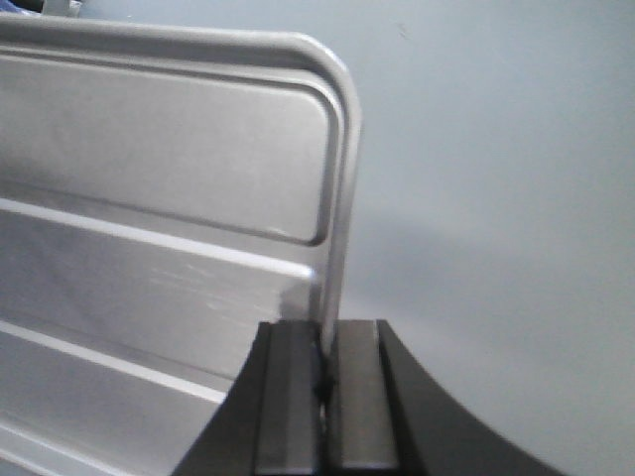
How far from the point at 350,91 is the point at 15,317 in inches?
5.24

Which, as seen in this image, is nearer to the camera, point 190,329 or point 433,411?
point 433,411

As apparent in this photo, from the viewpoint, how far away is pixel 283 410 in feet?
0.269

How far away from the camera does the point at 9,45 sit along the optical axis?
139mm

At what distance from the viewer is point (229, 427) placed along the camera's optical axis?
76 mm

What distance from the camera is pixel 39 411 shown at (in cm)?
17.3

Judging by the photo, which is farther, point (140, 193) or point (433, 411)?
point (140, 193)

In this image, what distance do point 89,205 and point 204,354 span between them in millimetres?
54

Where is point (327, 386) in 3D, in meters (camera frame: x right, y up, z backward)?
(0.002, -0.033, -0.099)

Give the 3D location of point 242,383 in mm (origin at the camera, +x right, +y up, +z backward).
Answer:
(-14, -29, -90)

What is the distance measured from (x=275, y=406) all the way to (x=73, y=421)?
0.119 metres

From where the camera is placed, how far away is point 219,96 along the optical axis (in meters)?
0.123

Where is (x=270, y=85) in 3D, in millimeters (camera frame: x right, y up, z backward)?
(-11, 33, -119)

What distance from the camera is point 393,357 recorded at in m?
0.097

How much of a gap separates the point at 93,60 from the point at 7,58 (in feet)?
0.093

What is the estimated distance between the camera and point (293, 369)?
0.094m

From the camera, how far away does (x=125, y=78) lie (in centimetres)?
13.1

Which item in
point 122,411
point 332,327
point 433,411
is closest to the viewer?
point 433,411

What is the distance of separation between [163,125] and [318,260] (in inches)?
2.12

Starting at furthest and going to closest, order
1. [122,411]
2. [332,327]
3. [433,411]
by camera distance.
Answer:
[122,411]
[332,327]
[433,411]

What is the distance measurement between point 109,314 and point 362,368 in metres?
0.088

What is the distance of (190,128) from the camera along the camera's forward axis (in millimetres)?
127

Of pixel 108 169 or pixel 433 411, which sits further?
pixel 108 169
